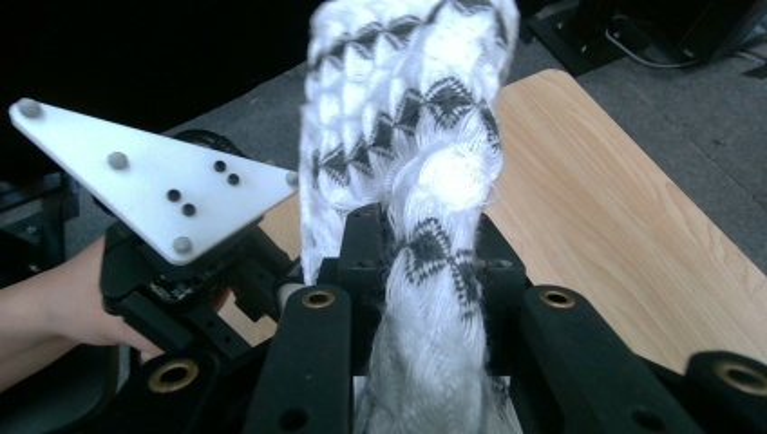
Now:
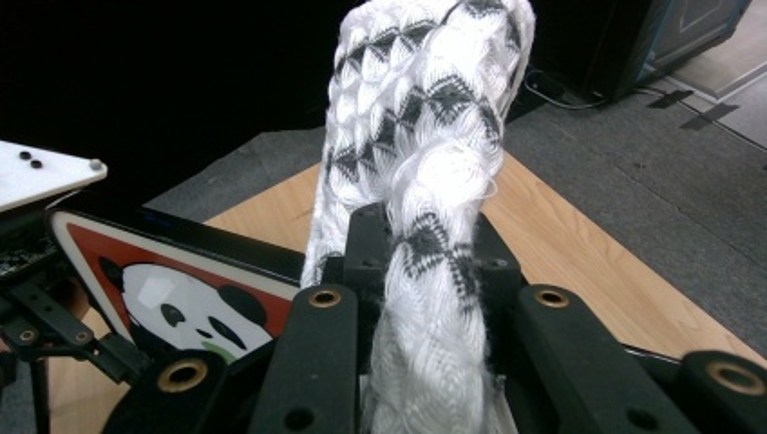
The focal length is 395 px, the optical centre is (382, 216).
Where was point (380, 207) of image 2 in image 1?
moved
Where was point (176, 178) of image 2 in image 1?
[220, 97]
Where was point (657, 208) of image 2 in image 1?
[729, 193]
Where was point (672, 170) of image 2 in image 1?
[755, 153]
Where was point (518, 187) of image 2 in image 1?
[644, 185]
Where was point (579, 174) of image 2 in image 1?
[649, 144]
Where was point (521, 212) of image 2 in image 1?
[647, 217]
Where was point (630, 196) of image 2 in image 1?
[701, 176]
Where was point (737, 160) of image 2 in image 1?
out of view
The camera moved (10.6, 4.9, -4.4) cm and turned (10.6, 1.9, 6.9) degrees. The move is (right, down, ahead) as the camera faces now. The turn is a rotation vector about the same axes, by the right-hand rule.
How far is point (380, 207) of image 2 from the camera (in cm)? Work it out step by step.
In image 1: it moved, so can't triangulate
Estimated depth ~ 9.7 cm
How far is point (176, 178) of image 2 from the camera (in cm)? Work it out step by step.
In image 1: (220, 97)
Lens distortion: small
Without the rotation = (220, 97) rotated by (-10.6, -1.9, -6.9) degrees = (202, 192)
Shift in x = 202 - 176 = 26 px
Pixels from centre = 202 - 382 = -180 px
Depth = (focal length * move right - pixels from centre * move ahead) / shift = (395 * 10.6 - (-180) * (-4.4)) / 26 = (4187 - 792) / 26 = 3395 / 26 = 130.6 cm
